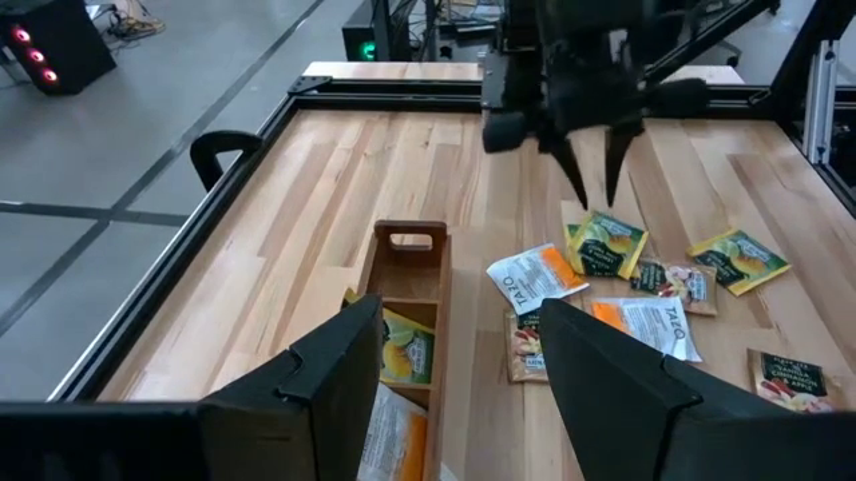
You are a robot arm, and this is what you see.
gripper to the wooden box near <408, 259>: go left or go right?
left
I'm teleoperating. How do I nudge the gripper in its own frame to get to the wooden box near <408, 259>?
left by 0.034 m / down by 0.112 m / forward by 0.317 m
